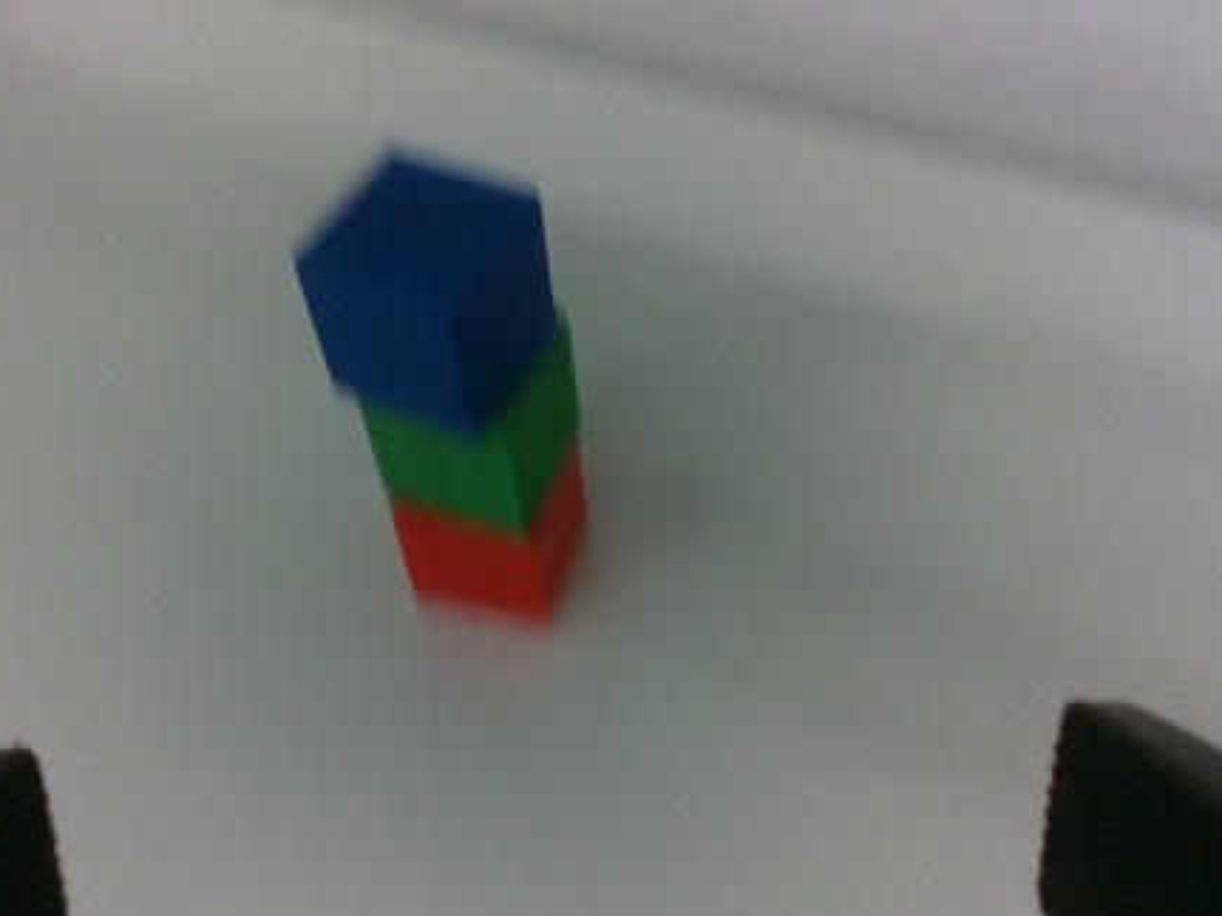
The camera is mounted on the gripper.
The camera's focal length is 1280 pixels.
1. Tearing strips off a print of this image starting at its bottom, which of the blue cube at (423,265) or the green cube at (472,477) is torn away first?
the green cube
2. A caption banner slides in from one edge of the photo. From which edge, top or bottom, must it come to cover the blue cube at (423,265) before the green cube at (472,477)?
top
